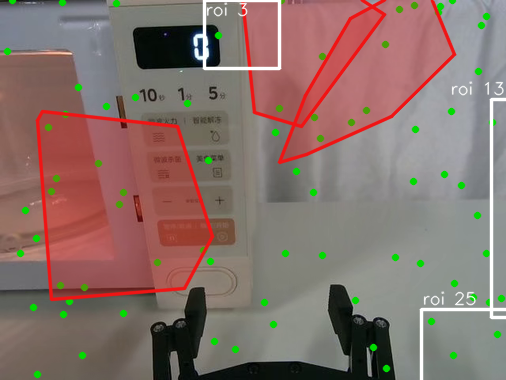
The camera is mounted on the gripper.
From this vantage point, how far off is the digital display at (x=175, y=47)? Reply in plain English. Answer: Depth: 192 millimetres.
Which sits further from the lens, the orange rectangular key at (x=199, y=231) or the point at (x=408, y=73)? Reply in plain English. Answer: I think the point at (x=408, y=73).
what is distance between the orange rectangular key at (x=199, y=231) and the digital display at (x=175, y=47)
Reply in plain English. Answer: approx 129 millimetres
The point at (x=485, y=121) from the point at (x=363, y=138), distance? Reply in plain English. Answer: My estimate is 204 millimetres.
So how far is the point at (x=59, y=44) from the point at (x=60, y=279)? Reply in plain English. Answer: Around 211 millimetres, point to point.
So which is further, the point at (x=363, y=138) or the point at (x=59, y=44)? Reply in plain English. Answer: The farther one is the point at (x=363, y=138).
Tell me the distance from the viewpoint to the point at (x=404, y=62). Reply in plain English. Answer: It's 499 millimetres away.
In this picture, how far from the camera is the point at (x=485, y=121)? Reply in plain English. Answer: Its depth is about 525 millimetres.
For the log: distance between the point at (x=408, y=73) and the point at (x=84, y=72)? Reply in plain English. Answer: roughly 489 millimetres
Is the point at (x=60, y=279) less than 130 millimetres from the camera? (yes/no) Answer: no
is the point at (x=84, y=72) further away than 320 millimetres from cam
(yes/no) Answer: no
